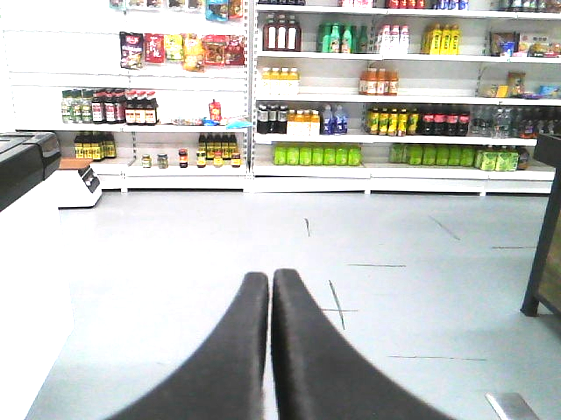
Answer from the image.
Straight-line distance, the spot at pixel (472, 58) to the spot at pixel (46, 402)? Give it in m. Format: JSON {"estimate_m": 3.16}
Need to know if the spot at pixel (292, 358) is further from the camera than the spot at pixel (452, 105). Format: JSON {"estimate": false}
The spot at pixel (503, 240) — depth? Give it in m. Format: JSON {"estimate_m": 2.51}
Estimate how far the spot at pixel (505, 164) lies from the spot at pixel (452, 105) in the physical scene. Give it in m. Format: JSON {"estimate_m": 0.61}
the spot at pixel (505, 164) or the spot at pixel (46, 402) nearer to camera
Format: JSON {"estimate": "spot at pixel (46, 402)"}
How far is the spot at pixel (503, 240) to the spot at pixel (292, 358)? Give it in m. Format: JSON {"estimate_m": 2.78}
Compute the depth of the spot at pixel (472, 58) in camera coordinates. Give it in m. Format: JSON {"estimate_m": 3.08}
